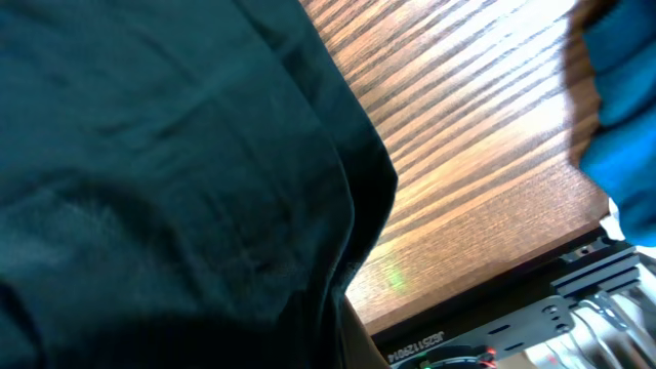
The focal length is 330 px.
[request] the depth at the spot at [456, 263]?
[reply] 8.5 in
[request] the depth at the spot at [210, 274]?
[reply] 7.1 in
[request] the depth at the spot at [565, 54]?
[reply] 5.2 in
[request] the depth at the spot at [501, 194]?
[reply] 7.1 in
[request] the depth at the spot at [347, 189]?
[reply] 6.2 in
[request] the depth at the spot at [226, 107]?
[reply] 5.1 in
